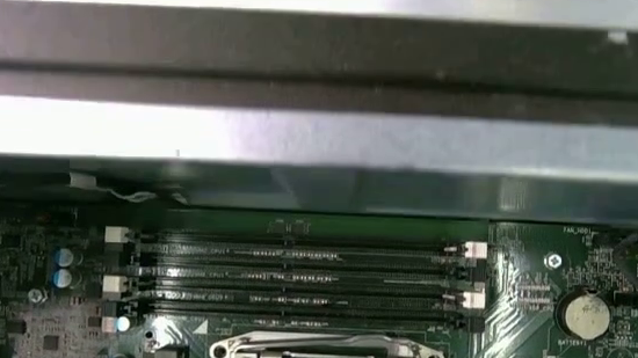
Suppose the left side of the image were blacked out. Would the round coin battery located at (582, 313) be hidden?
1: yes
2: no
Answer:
2
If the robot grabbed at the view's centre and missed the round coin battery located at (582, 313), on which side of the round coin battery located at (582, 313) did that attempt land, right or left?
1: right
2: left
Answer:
2
